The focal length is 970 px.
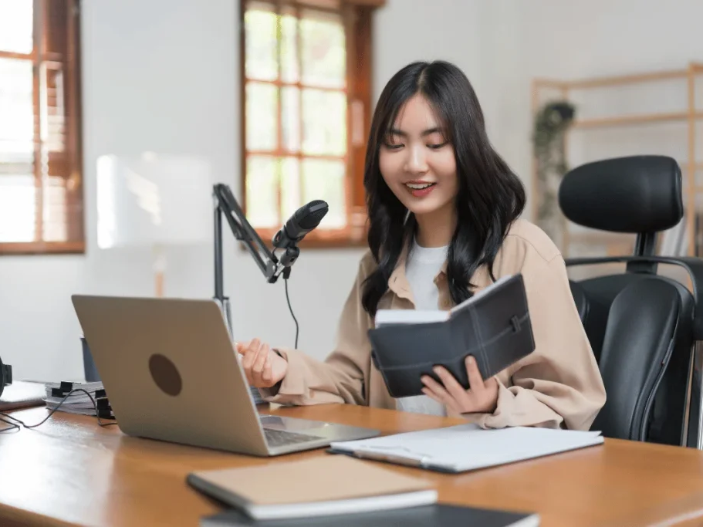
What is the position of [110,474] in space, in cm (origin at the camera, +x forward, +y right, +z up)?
(115, -29, -25)

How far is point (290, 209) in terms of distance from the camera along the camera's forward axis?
4135 mm

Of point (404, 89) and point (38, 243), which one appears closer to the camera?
point (404, 89)

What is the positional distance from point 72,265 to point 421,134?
2.04m

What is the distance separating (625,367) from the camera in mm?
1858

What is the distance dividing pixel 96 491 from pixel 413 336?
0.43 m

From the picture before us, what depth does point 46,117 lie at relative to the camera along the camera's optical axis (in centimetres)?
335

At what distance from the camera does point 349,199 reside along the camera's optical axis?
4.36 metres

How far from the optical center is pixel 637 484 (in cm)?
108

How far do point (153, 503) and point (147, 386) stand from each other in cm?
34

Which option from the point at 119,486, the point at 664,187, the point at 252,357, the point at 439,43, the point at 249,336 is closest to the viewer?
the point at 119,486

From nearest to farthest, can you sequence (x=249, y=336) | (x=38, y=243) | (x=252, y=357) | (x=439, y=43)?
(x=252, y=357)
(x=38, y=243)
(x=249, y=336)
(x=439, y=43)

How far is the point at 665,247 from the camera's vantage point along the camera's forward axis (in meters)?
4.13

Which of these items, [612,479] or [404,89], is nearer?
[612,479]

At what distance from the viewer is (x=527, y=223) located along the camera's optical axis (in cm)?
179

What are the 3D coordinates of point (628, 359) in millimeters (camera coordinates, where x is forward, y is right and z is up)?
(1861, 533, -185)

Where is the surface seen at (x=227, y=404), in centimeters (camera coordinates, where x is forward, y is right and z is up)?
(121, -16, -18)

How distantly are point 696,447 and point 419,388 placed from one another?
90cm

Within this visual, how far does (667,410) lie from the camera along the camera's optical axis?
189cm

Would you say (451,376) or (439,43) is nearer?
(451,376)

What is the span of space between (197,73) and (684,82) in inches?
84.7

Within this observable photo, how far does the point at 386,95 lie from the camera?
176cm

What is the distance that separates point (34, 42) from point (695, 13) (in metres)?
2.80
